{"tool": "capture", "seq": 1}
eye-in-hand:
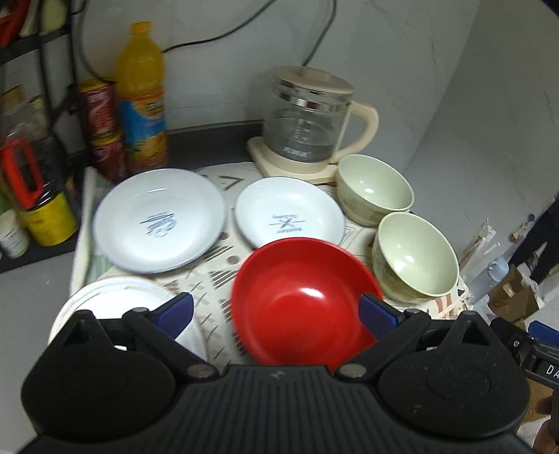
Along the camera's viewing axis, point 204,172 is 18.0 inches out.
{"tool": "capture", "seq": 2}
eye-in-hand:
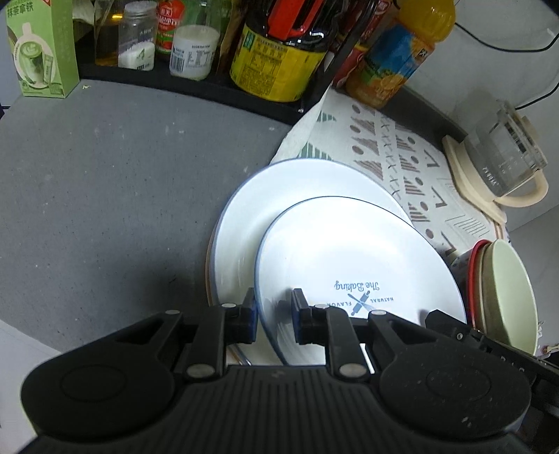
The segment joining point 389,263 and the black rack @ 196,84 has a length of 10.8 inches.
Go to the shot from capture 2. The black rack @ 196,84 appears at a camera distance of 10.0 inches.
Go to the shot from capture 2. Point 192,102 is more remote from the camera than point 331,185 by 2.0 inches.
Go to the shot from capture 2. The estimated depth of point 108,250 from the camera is 7.0 inches.
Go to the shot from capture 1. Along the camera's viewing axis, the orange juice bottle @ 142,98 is 12.4 inches out.
